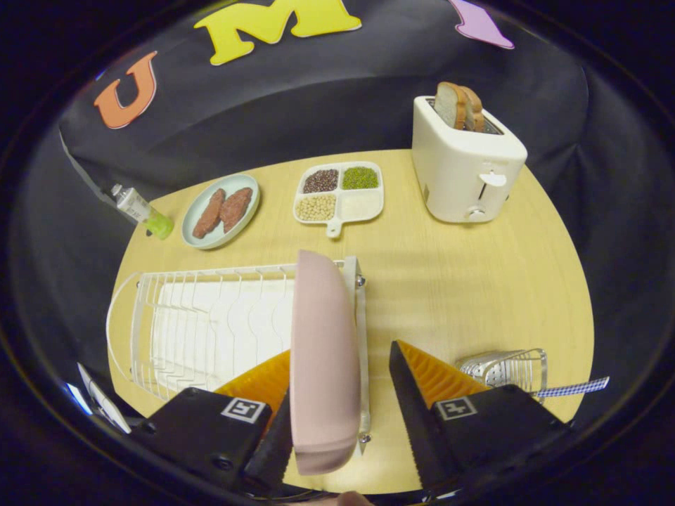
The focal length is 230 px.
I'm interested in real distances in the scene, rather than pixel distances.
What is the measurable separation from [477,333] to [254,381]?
0.928 ft

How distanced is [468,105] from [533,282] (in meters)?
0.324

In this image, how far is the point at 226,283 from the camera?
0.358 metres

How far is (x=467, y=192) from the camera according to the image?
0.866 feet

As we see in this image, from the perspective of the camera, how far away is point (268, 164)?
59.8 cm

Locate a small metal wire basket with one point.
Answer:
(509, 369)

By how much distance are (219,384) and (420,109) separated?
61.0cm

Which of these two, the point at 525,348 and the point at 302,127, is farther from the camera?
the point at 302,127

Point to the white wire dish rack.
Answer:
(204,330)

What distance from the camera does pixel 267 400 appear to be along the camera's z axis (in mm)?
77

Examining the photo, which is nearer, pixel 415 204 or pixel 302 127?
pixel 415 204

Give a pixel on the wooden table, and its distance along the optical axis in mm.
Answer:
(458, 282), 294 mm

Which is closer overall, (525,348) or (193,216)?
(525,348)

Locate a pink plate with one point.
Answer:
(324,351)

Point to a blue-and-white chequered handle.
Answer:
[576, 388]

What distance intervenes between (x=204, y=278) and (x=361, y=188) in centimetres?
36.2

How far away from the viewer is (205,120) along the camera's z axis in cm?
41.8

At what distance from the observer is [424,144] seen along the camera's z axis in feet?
1.013

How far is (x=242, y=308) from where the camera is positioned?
33.3cm

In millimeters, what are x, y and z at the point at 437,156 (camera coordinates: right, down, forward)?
(131, -150, 256)

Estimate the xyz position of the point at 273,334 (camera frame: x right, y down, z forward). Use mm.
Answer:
(-96, 138, 307)

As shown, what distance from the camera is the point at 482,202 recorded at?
271mm

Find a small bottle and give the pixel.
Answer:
[140, 209]
